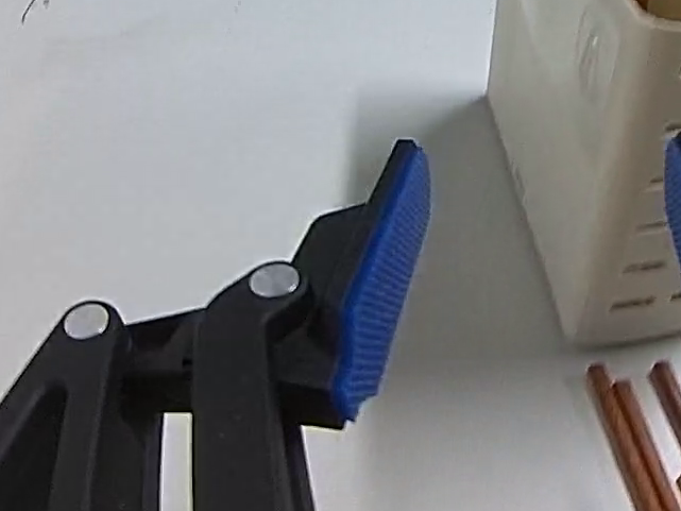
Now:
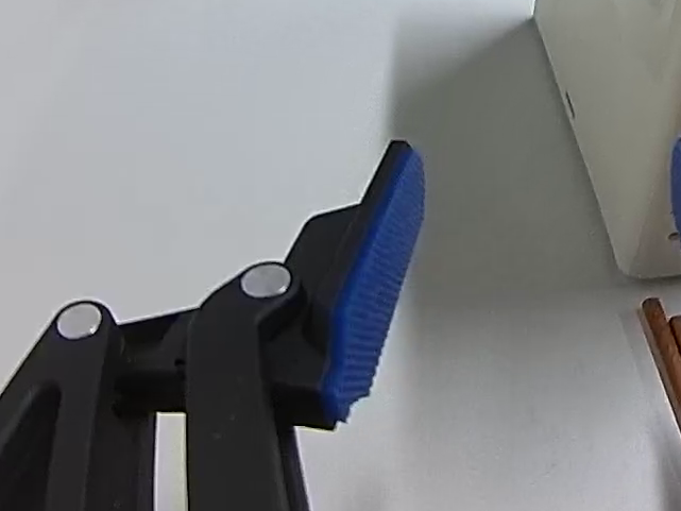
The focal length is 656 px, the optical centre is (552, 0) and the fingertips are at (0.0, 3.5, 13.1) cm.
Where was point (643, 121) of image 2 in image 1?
[583, 202]
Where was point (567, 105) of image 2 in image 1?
[517, 182]
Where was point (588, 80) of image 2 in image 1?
[535, 159]
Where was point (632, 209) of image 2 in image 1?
[576, 281]
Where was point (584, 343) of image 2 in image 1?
[533, 406]
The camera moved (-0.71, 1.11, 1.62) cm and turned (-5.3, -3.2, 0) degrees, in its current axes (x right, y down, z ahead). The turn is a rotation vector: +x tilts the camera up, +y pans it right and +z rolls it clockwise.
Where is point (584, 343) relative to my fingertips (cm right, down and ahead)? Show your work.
Match in image 1: (533, 406)
Lens distortion: too large to triangulate
Depth by eye ≈ 22.9 cm
Right of the camera ≈ 1.3 cm
Down from the camera ≈ 13.3 cm
From the fingertips = (right, down, depth) - fingertips = (1.3, 13.3, 22.9) - (0.0, 3.5, 13.1) = (1.3, 9.8, 9.8) cm
Between the fingers? no
